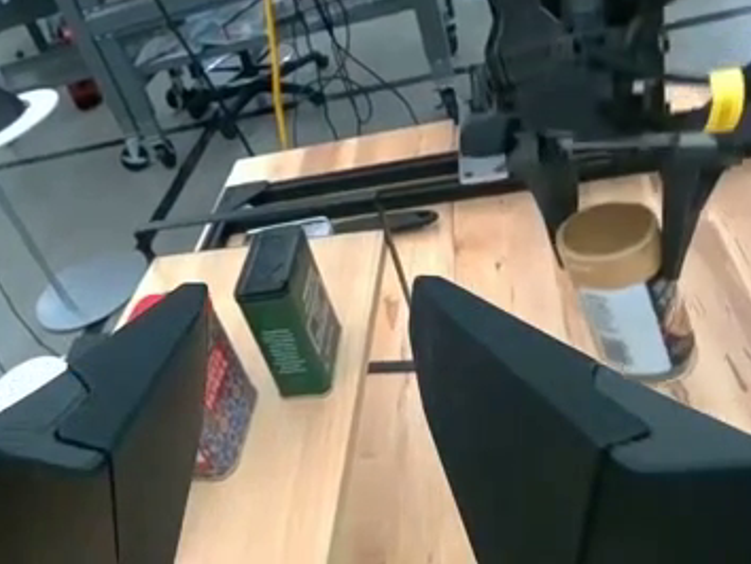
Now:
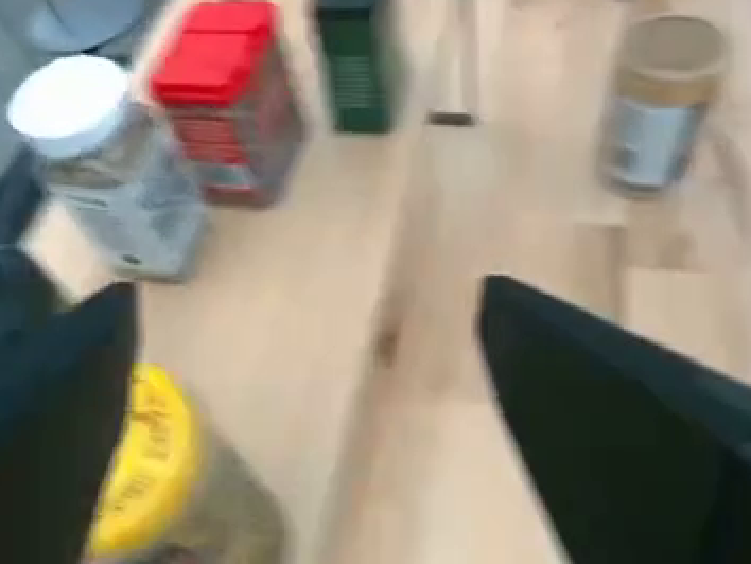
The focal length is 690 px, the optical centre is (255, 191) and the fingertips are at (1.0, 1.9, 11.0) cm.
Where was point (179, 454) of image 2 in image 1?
out of view
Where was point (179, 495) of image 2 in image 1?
out of view
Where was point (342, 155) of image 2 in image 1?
[285, 417]
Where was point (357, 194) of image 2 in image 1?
[305, 449]
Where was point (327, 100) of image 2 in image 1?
[265, 369]
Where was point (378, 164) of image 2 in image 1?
[321, 420]
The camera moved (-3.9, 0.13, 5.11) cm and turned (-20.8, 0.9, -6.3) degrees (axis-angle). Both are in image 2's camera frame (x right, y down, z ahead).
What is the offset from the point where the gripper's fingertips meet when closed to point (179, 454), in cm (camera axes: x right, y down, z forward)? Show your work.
Same point in image 1: out of view, so can't triangulate
Depth by eye ≈ 16.8 cm
Right of the camera = (x − centre x) × depth / focal length = (179 − 255) × 16.8 / 690 = -1.9 cm
Down from the camera = (y − centre y) × depth / focal length = (454 − 191) × 16.8 / 690 = 6.4 cm
Offset = (right, down, depth) − fingertips = (-1.9, 6.4, 16.8) − (1.0, 1.9, 11.0) = (-2.9, 4.5, 5.8) cm
Would closing now pinch that exact spot? no
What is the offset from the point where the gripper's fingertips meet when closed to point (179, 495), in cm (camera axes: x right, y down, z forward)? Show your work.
Same point in image 1: out of view, so can't triangulate
Depth by eye ≈ 16.4 cm
Right of the camera = (x − centre x) × depth / focal length = (179 − 255) × 16.4 / 690 = -1.8 cm
Down from the camera = (y − centre y) × depth / focal length = (495 − 191) × 16.4 / 690 = 7.2 cm
Offset = (right, down, depth) − fingertips = (-1.8, 7.2, 16.4) − (1.0, 1.9, 11.0) = (-2.8, 5.3, 5.4) cm
Would closing now pinch that exact spot? no
